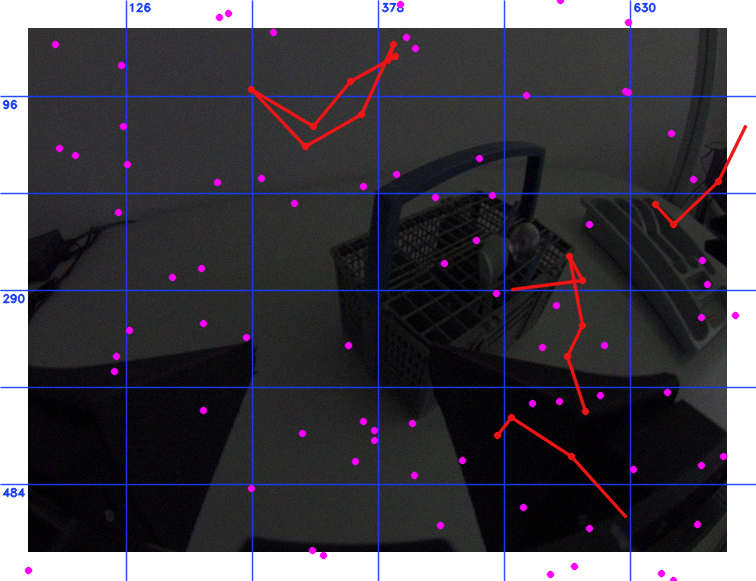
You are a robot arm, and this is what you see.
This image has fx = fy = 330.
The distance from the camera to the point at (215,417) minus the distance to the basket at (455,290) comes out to -19.9 cm.
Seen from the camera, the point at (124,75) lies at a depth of 36.6 cm.
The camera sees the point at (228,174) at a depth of 58.1 cm.
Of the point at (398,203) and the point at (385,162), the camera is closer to the point at (398,203).
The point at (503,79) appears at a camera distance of 58.2 cm.
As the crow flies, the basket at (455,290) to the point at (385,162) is 47.5 cm.
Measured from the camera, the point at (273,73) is 47.2 cm away.
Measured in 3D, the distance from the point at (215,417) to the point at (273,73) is 59.2 cm.
